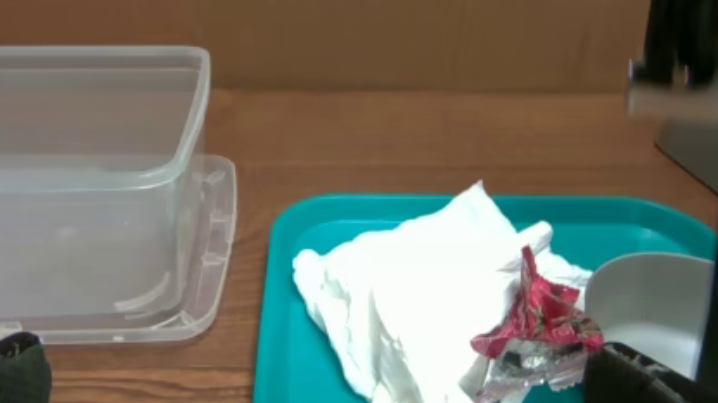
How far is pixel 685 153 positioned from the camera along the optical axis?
19.76 inches

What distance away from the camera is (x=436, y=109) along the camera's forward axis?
0.579m

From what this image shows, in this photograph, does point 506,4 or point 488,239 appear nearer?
point 488,239

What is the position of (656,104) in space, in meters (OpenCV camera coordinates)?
(0.108, -0.035, 0.209)

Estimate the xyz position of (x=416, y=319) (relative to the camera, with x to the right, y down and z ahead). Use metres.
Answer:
(0.029, 0.061, 0.301)

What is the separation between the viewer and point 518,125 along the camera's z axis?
21.99 inches

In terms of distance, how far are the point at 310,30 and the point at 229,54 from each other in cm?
9.0

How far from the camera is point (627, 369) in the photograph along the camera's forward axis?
8.9 cm

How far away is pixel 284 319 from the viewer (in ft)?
1.034

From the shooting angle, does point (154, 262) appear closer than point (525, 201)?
Yes

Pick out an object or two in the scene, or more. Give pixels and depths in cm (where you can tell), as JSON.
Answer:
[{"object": "red foil packet", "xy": [535, 312]}, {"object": "crumpled white napkin", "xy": [405, 303], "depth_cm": 31.0}, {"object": "grey bowl", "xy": [647, 287], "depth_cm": 31.4}]

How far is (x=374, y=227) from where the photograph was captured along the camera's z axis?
0.393 metres

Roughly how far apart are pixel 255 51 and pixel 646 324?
433mm

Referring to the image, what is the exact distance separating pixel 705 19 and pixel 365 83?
438 mm

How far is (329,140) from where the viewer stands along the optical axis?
50.7 cm

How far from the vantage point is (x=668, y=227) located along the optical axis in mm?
410

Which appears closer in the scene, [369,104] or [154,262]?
[154,262]

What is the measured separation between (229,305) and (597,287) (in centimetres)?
20.3
